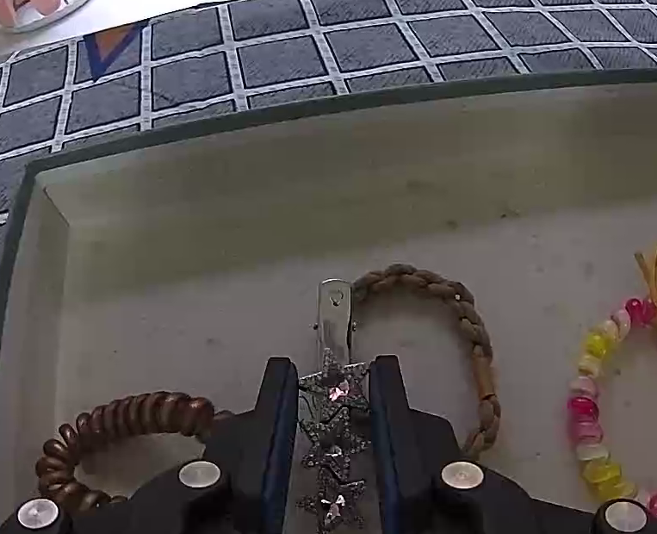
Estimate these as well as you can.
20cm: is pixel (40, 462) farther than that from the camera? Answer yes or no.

No.

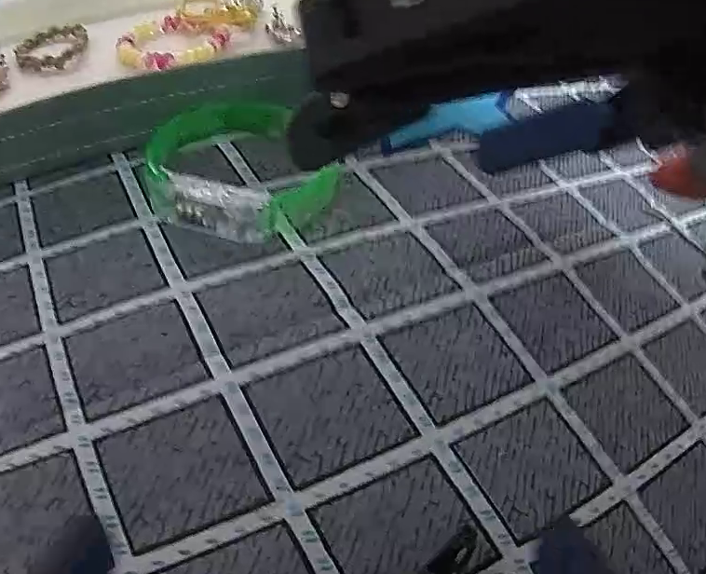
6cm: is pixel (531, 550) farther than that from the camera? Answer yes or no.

Yes.

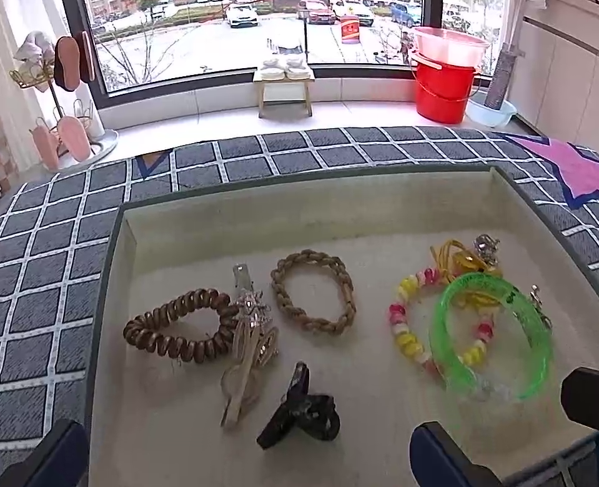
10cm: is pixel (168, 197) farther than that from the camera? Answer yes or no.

Yes.

